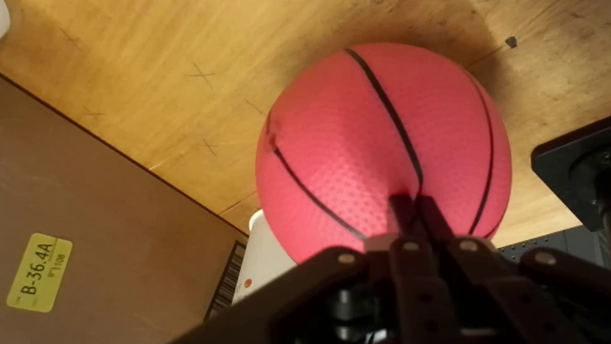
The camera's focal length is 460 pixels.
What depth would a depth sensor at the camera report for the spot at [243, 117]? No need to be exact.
31 cm
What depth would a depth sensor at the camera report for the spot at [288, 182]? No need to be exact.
18 cm
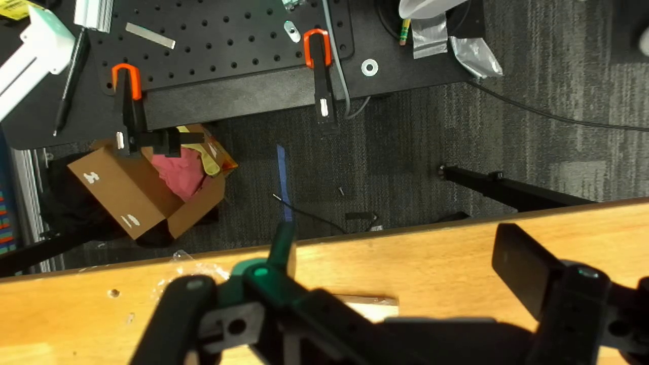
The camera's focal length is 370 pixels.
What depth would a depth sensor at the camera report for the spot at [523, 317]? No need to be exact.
35 cm
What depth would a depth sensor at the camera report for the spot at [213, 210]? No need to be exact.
124 cm
